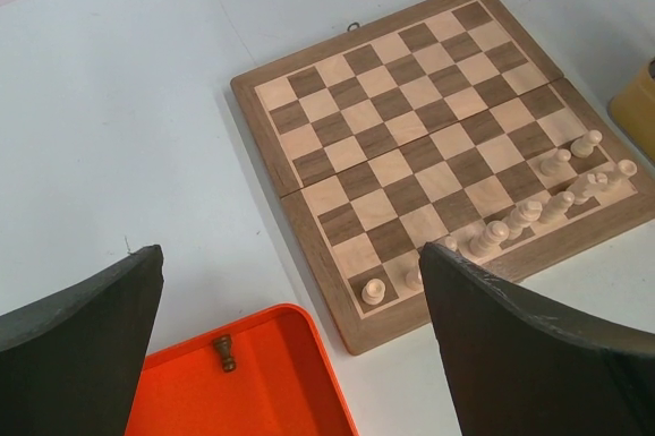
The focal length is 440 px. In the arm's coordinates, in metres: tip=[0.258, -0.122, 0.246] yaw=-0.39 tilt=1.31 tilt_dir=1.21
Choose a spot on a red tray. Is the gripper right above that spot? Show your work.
Red tray: at (195, 413)
Where the gripper would land: (327, 335)
Offset right in the image ≈ -0.104 m
Offset up in the image ≈ -0.059 m
Image right, in the arm's axes = (cos(yaw), sin(yaw)) = (cos(-0.39), sin(-0.39)) = (0.925, -0.380)
Image up, in the arm's axes = (-sin(yaw), cos(yaw)) = (0.380, 0.925)
Move = offset right * image right + offset up * image up = -0.104 * (0.925, -0.380) + (-0.059) * (0.380, 0.925) = (-0.119, -0.015) m
New position = tip + move = (0.258, -0.122) + (-0.119, -0.015) = (0.139, -0.137) m
Distance to move = sqrt((-0.119)^2 + (-0.015)^2) = 0.120 m
Lined up (within 0.02 m)? 0.120 >= 0.02, so no
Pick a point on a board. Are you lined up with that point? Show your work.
Board: at (403, 130)
Where the gripper would land: (327, 335)
Offset right in the image ≈ 0.076 m
Offset up in the image ≈ 0.173 m
Image right, in the arm's axes = (cos(yaw), sin(yaw)) = (cos(-0.39), sin(-0.39)) = (0.925, -0.380)
Image up, in the arm's axes = (-sin(yaw), cos(yaw)) = (0.380, 0.925)
Move = offset right * image right + offset up * image up = 0.076 * (0.925, -0.380) + 0.173 * (0.380, 0.925) = (0.136, 0.131) m
New position = tip + move = (0.258, -0.122) + (0.136, 0.131) = (0.394, 0.009) m
Distance to move = sqrt(0.136^2 + 0.131^2) = 0.189 m
Lined up (within 0.02 m)? 0.189 >= 0.02, so no
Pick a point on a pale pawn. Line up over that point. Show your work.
Pale pawn: at (583, 147)
Where the gripper would land: (327, 335)
Offset right in the image ≈ 0.219 m
Offset up in the image ≈ 0.141 m
Image right, in the arm's axes = (cos(yaw), sin(yaw)) = (cos(-0.39), sin(-0.39)) = (0.925, -0.380)
Image up, in the arm's axes = (-sin(yaw), cos(yaw)) = (0.380, 0.925)
Move = offset right * image right + offset up * image up = 0.219 * (0.925, -0.380) + 0.141 * (0.380, 0.925) = (0.256, 0.047) m
New position = tip + move = (0.258, -0.122) + (0.256, 0.047) = (0.514, -0.075) m
Distance to move = sqrt(0.256^2 + 0.047^2) = 0.260 m
Lined up before moving (within 0.02 m)? 0.260 >= 0.02, so no
